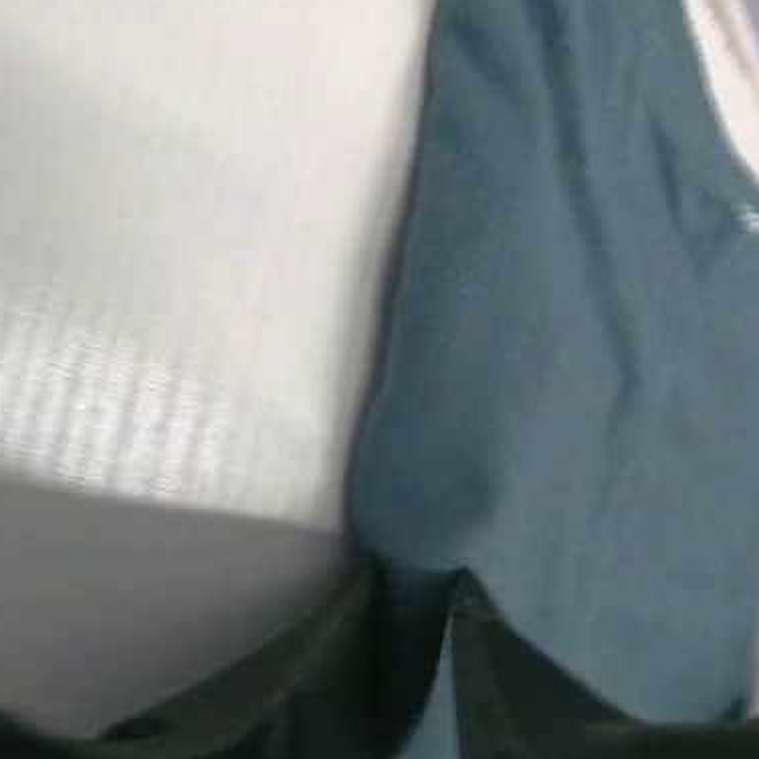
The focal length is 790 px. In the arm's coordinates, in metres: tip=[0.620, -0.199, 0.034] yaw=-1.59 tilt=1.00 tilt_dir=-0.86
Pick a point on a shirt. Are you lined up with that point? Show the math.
Shirt: pixel (586, 356)
Spot straight below the gripper: (395, 585)
Gap right in the picture ≈ 0.059 m
Gap up in the picture ≈ 0.038 m
Picture right, in the arm's axes = (cos(yaw), sin(yaw)) = (cos(-1.59), sin(-1.59)) = (-0.019, -1.000)
Picture up, in the arm's axes = (-sin(yaw), cos(yaw)) = (1.000, -0.019)
Move = gap right · picture right + gap up · picture up = 0.059 · (-0.019, -1.000) + 0.038 · (1.000, -0.019) = (0.037, -0.060) m
Goal = tip + move = (0.620, -0.199) + (0.037, -0.060) = (0.657, -0.259) m
Length of the move = √(0.037² + (-0.060)²) = 0.070 m
Lined up (within 0.02 m)? 0.070 ≥ 0.02, so no
